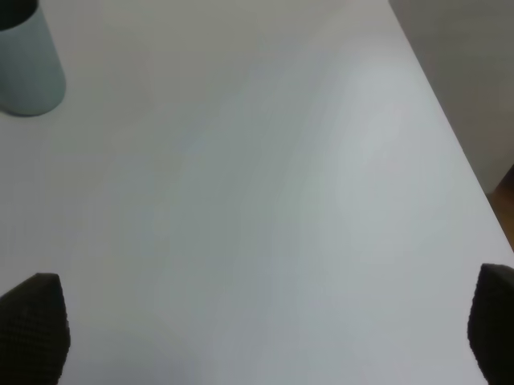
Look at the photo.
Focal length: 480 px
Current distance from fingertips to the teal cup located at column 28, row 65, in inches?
14.6 in.

